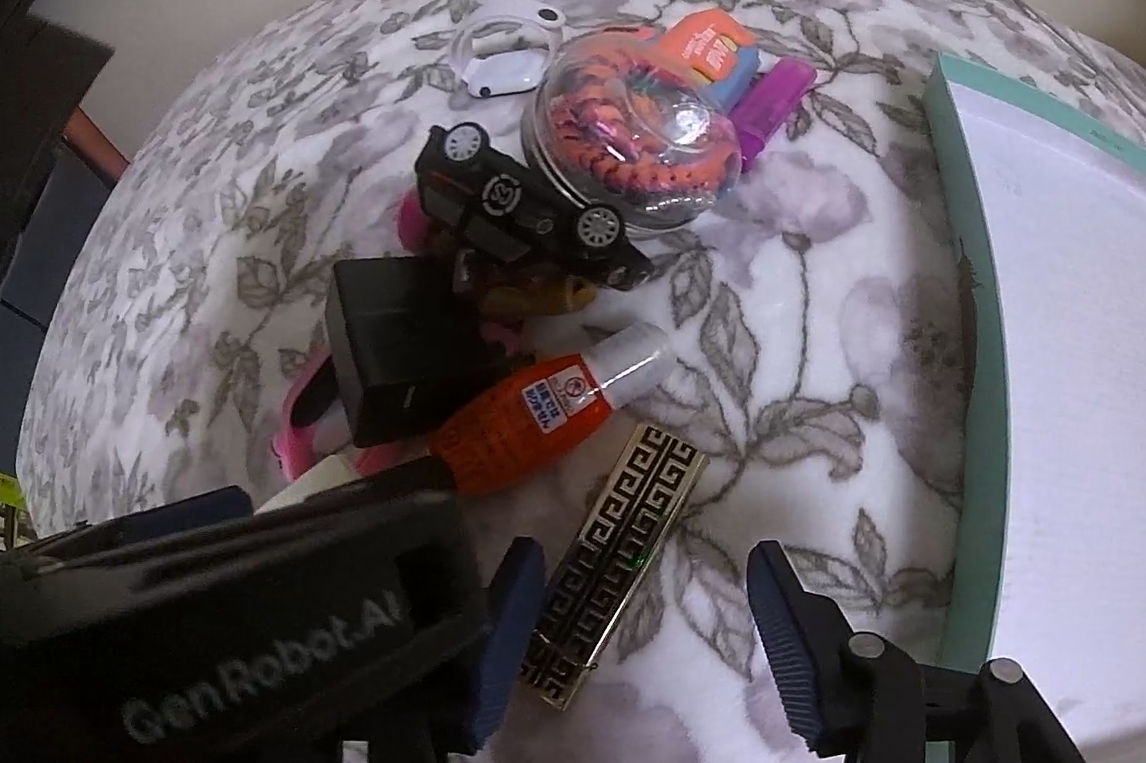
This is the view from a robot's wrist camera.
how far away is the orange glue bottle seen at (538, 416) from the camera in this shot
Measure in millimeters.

130mm

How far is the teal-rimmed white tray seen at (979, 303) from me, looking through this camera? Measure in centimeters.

12.3cm

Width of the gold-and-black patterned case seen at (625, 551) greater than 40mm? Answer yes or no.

no

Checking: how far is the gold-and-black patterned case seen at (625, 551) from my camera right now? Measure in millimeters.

122mm

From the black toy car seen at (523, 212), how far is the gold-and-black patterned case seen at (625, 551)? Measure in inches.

3.4in

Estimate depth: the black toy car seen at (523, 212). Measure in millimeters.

110mm

